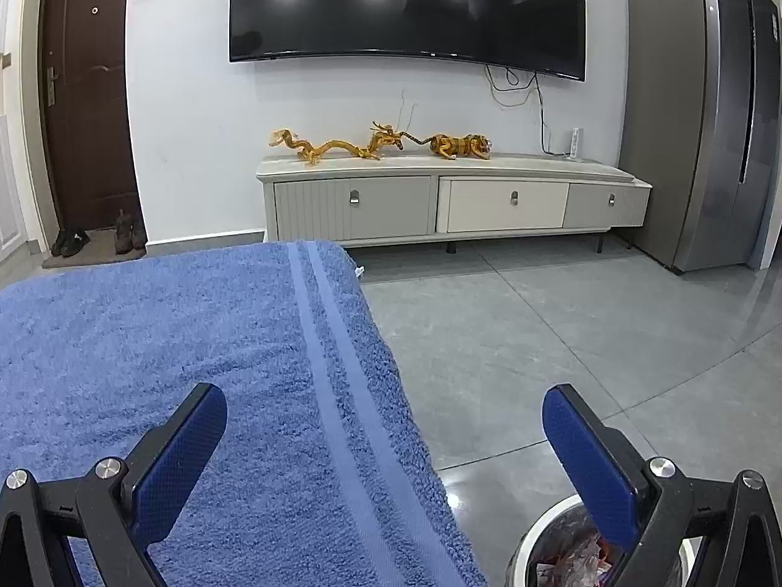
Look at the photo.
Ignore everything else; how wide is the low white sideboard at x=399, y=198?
12.2 inches.

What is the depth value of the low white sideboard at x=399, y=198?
52.8 inches.

